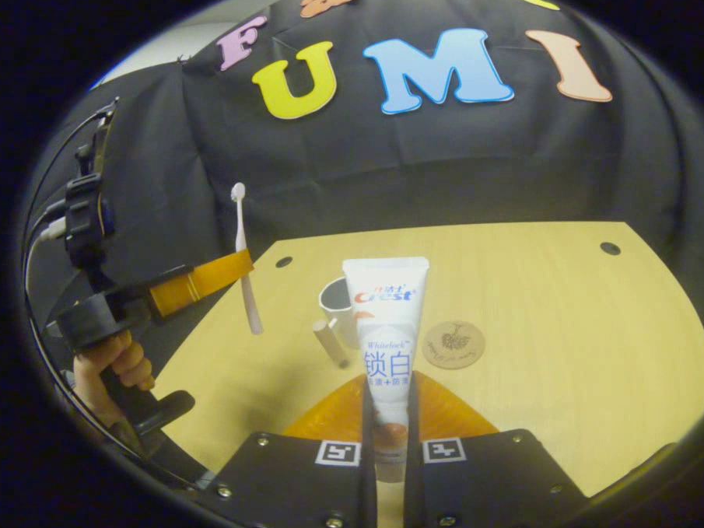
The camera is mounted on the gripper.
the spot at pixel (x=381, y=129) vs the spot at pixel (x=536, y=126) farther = spot at pixel (x=381, y=129)
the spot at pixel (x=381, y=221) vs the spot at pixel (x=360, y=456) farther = spot at pixel (x=381, y=221)
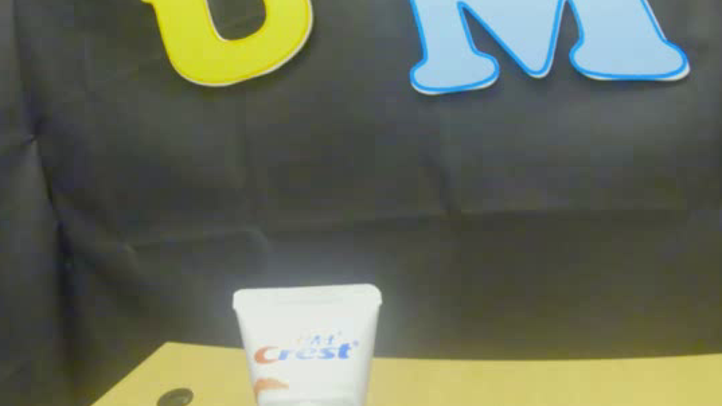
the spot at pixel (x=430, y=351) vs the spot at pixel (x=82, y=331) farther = spot at pixel (x=82, y=331)
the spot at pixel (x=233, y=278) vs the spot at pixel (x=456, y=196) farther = spot at pixel (x=233, y=278)
